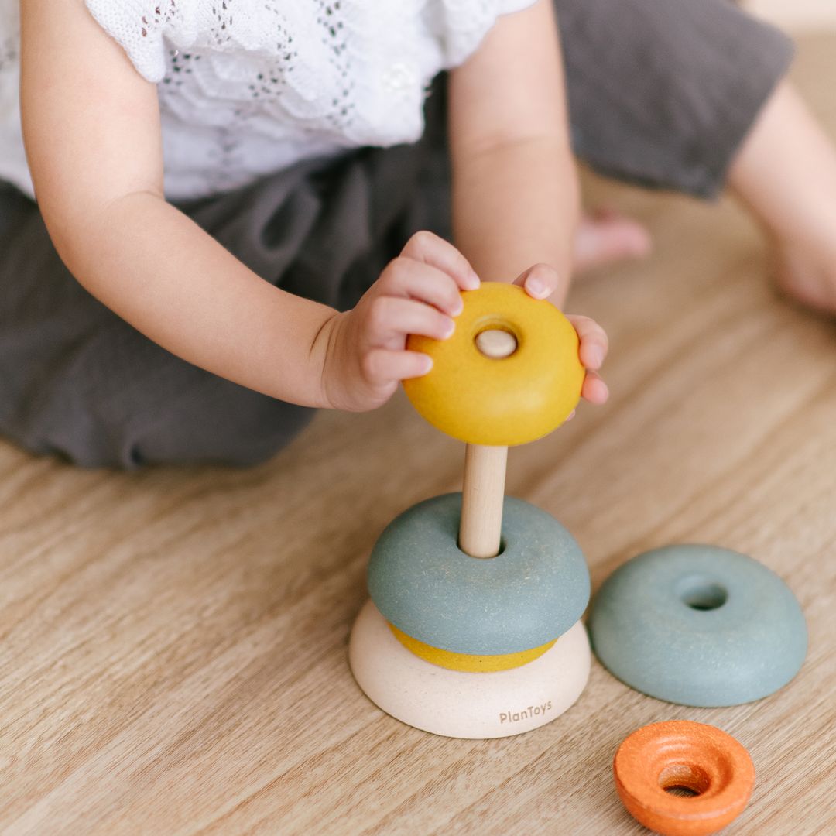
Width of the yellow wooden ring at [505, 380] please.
6.3 cm.
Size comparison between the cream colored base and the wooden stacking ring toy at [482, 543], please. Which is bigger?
The wooden stacking ring toy.
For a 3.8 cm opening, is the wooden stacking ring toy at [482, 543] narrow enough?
No.
